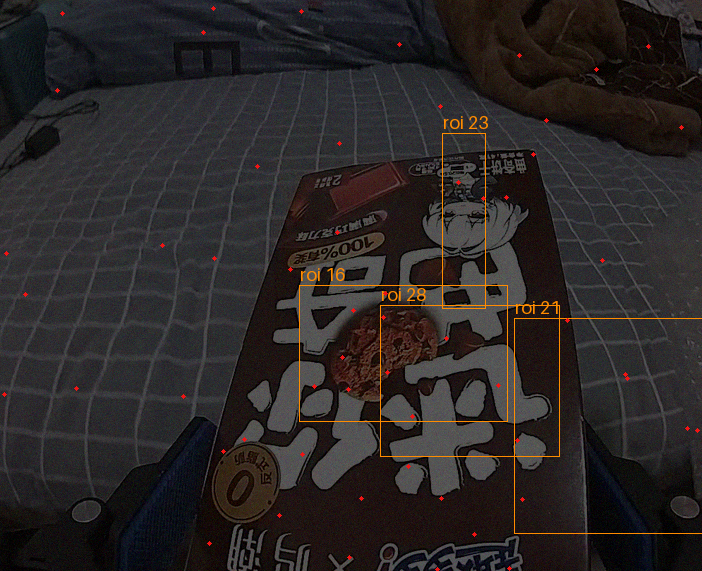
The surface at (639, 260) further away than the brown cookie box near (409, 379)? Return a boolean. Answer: true
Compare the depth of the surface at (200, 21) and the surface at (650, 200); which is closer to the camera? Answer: surface at (650, 200)
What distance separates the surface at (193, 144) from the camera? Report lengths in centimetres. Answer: 48.2
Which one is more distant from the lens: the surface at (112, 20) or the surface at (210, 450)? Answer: surface at (112, 20)
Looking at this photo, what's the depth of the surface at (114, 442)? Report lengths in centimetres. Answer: 24.3
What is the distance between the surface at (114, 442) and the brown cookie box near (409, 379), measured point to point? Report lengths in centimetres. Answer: 24.3
